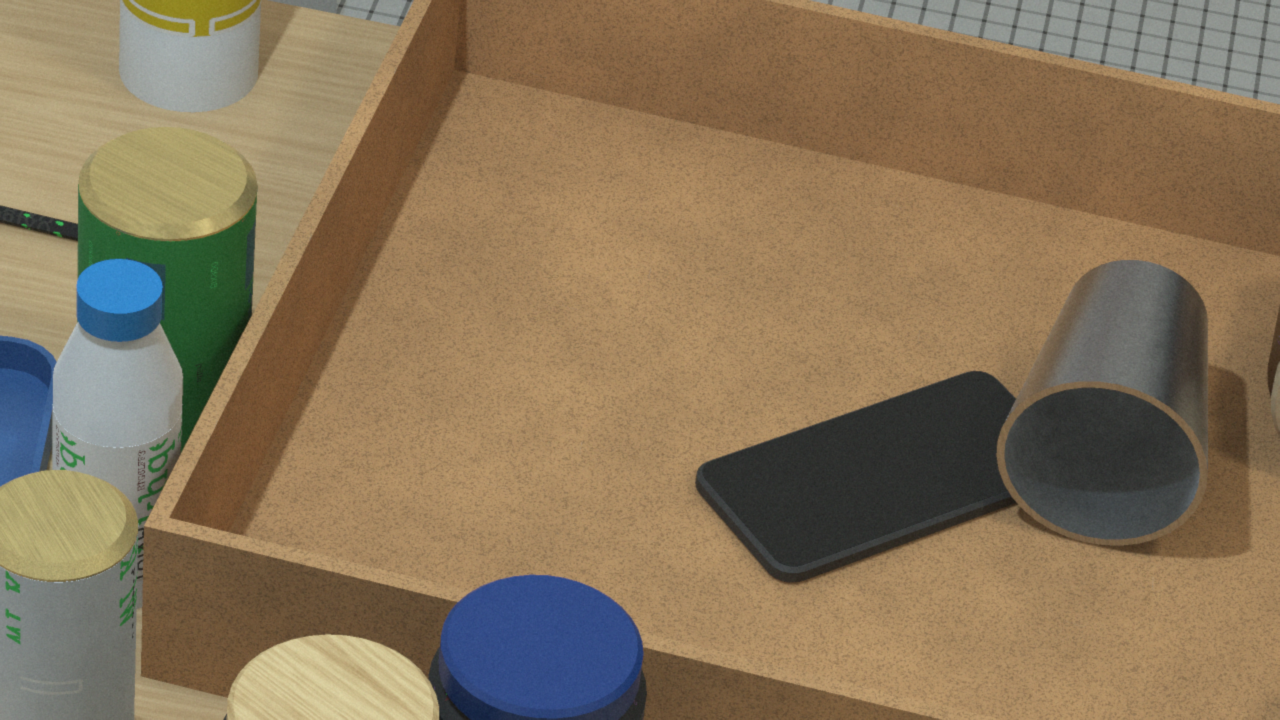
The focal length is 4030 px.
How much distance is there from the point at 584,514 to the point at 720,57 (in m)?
0.260

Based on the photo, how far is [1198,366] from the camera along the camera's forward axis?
1.556 metres

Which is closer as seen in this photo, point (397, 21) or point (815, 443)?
point (815, 443)

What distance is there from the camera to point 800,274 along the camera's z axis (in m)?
1.675

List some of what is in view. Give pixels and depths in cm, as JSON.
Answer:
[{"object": "cup", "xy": [1108, 436], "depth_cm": 159.8}]

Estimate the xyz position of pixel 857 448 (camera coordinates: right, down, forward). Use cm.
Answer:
(8.5, 3.5, 158.3)

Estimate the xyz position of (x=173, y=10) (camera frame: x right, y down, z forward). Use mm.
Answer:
(-195, -146, 1689)

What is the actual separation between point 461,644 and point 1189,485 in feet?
1.203

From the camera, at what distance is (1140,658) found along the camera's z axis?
1520 mm

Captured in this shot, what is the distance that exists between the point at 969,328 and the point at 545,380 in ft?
0.596

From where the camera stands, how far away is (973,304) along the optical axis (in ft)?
5.483

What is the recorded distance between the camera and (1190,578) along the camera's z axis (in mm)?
1556

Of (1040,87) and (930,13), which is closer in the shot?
(1040,87)

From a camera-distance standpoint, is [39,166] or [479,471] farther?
[39,166]

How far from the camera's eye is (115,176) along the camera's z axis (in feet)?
4.890

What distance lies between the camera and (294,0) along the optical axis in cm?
282.0

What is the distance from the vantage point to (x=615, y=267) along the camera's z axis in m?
1.667

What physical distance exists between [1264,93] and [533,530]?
1.651 metres
